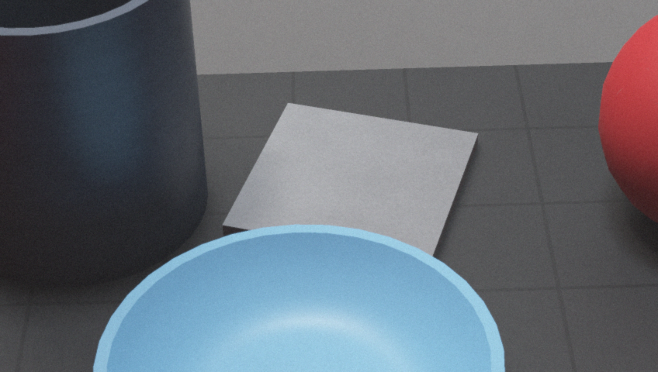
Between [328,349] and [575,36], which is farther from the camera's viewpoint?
[575,36]

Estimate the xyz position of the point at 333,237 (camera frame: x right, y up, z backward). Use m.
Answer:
(0.001, -0.013, -0.391)

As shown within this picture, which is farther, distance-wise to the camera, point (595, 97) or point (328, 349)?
point (595, 97)

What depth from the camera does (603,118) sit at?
405 mm

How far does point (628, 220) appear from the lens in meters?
0.424

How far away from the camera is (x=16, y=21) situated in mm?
430

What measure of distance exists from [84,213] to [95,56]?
4.6 centimetres

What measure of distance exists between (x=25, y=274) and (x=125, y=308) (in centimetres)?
4.7

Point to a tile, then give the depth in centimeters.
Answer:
(356,176), 43.5 centimeters

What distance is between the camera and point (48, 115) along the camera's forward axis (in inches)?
14.69

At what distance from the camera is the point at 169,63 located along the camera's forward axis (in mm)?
385

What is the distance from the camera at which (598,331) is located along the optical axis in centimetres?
39.1

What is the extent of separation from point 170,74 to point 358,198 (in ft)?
0.226

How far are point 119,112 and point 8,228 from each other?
1.81 inches

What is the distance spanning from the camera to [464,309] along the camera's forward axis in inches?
14.65

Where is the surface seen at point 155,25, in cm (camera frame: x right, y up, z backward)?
(-4.1, 3.8, -37.5)

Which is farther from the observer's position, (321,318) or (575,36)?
(575,36)

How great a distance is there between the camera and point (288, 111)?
459 millimetres
